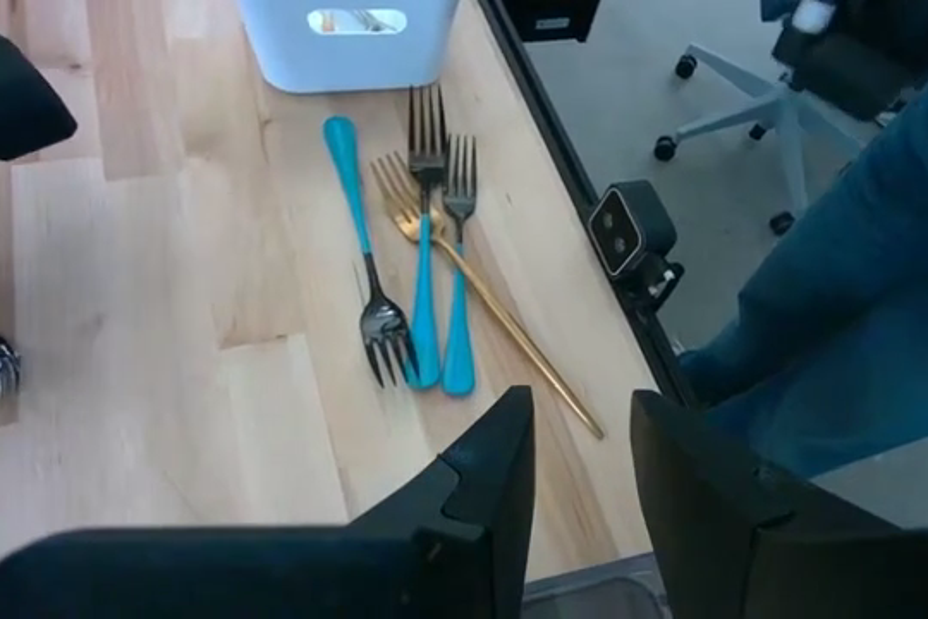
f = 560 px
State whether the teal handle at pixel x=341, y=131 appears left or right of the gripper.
Left

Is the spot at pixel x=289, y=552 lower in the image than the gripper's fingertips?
Yes

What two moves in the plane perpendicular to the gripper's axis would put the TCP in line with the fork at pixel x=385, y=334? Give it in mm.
Left 94 mm, down 62 mm

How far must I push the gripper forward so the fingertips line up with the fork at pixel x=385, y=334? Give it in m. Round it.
Approximately 0.19 m

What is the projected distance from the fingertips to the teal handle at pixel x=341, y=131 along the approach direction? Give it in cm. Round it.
Approximately 29 cm

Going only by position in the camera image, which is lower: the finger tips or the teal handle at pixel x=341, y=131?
The finger tips

